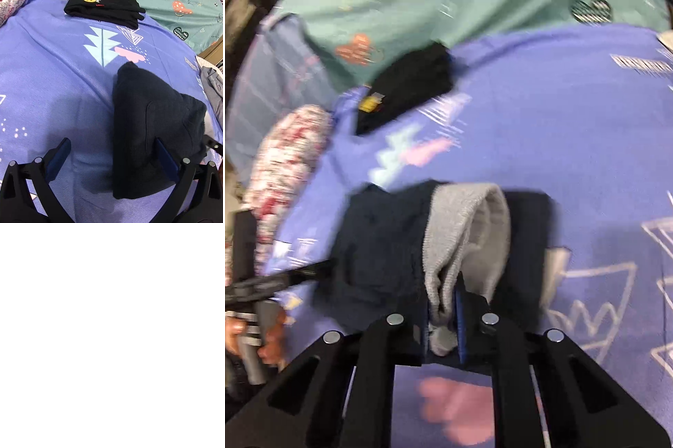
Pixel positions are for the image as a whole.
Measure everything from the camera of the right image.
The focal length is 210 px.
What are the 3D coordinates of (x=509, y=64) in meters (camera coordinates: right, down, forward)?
(0.132, -0.341, 0.344)

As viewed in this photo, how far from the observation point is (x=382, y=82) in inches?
16.86

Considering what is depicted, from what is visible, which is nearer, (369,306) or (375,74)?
(369,306)

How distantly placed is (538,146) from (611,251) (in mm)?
153

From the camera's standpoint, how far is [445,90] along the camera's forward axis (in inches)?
14.62

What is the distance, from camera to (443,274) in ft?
0.37

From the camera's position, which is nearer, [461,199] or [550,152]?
[461,199]

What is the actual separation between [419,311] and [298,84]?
1.01 m

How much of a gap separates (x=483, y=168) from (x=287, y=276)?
251 millimetres

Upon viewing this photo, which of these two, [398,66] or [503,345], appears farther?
[398,66]

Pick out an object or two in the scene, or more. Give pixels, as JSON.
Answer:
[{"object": "grey inner waistband", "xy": [467, 234]}, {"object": "pants", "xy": [385, 248]}]

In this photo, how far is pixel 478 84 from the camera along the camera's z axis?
0.36 meters

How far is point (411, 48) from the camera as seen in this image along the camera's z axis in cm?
48.7

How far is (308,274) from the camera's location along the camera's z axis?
0.18 metres

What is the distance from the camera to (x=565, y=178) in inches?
7.64

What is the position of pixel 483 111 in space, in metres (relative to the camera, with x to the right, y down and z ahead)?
(0.060, -0.190, 0.319)

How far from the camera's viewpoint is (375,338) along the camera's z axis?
6.5 centimetres

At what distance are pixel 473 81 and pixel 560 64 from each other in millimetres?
192
